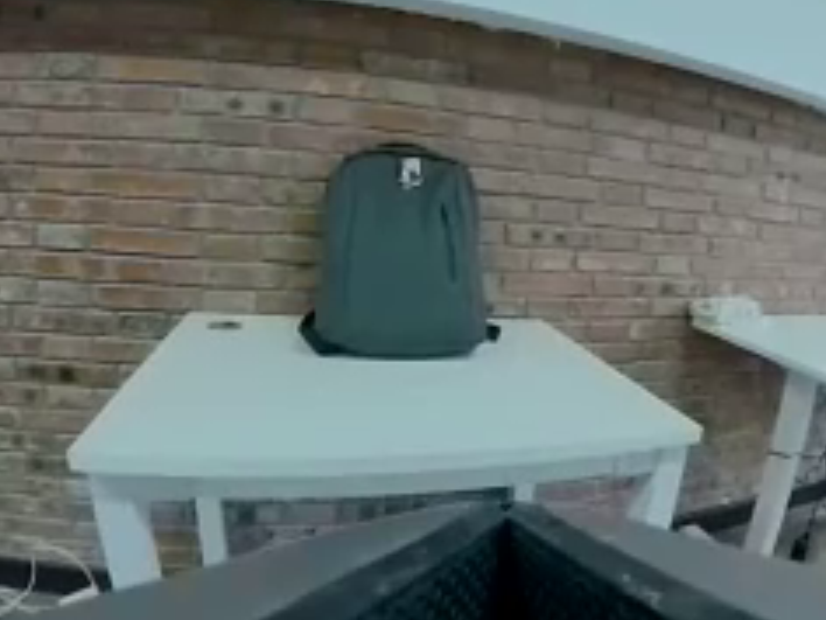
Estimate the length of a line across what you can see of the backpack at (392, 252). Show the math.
Actual span ≈ 28.8 cm
Edge pixels: (320, 252), (481, 252)
Span in the image = 481 - 320 = 161 px
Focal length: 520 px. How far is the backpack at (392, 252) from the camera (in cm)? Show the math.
Depth = focal length × actual span / span in the image = 520 × 28.8 / 161 = 93.0 cm
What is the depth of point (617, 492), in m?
1.44
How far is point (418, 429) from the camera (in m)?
0.64
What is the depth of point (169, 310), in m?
1.01
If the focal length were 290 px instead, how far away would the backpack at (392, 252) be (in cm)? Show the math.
Depth = focal length × actual span / span in the image = 290 × 28.8 / 161 = 51.9 cm
